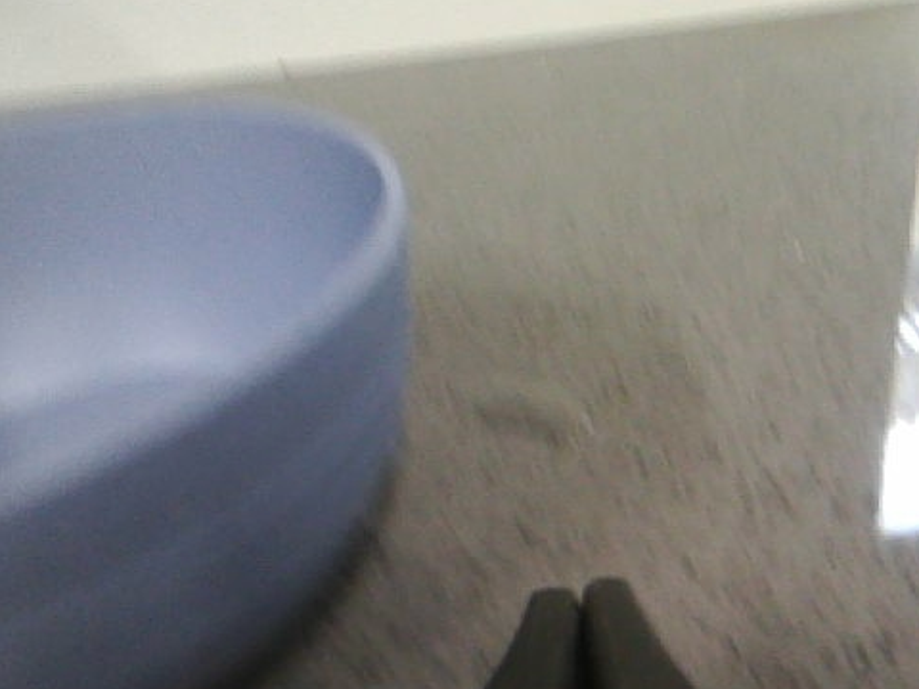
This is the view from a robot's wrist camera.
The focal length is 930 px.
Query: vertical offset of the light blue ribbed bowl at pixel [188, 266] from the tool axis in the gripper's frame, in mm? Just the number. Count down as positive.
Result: -22
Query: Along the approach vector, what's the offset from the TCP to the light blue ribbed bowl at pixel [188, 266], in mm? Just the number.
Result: 124
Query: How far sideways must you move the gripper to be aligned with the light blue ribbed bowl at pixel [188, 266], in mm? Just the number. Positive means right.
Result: -93
